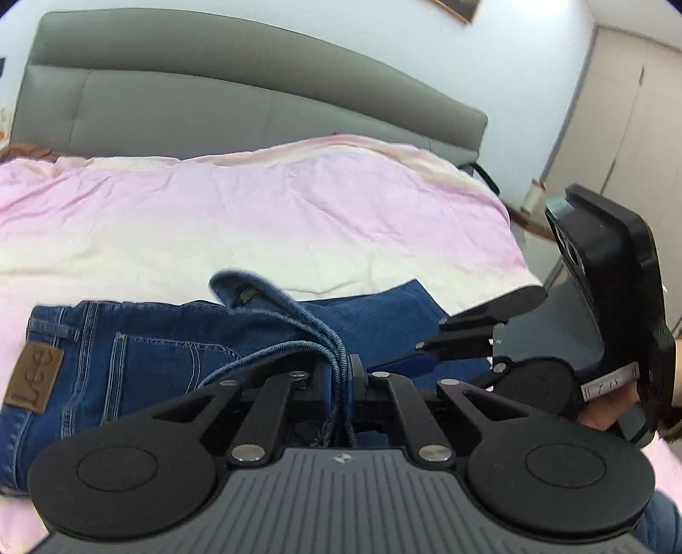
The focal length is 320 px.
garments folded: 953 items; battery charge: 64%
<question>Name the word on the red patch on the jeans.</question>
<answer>The patch is brown; it says Lee.</answer>
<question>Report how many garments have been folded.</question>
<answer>953 items</answer>
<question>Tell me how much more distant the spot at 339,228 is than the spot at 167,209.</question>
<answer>approx. 17.7 centimeters</answer>
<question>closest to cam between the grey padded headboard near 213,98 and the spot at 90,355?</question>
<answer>the spot at 90,355</answer>
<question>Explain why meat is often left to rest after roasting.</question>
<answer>Resting lets the juices settle back through the meat, so less runs out when it is carved.</answer>
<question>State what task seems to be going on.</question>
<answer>Folding a pair of jeans on a bed.</answer>
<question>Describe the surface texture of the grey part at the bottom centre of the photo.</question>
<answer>Ridged, with parallel grooves.</answer>
